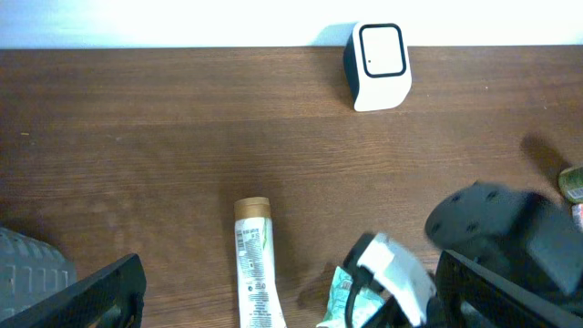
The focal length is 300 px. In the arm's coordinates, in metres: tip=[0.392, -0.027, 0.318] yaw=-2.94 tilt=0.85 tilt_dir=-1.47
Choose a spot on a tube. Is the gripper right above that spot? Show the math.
Tube: pixel (260, 308)
Where the gripper would land: (264, 279)
Offset right in the picture ≈ -0.004 m
Offset up in the picture ≈ -0.032 m
Picture right, in the arm's axes = (cos(yaw), sin(yaw)) = (cos(-2.94), sin(-2.94)) = (-0.980, -0.200)
Picture up, in the arm's axes = (-sin(yaw), cos(yaw)) = (0.200, -0.980)
Move = offset right * picture right + offset up * picture up = -0.004 * (-0.980, -0.200) + (-0.032) * (0.200, -0.980) = (-0.002, 0.032) m
Goal = tip + move = (0.392, -0.027) + (-0.002, 0.032) = (0.390, 0.005) m
Length of the move = sqrt((-0.002)^2 + 0.032^2) = 0.032 m
Lined up (within 0.02 m)? 0.032 >= 0.02, so no
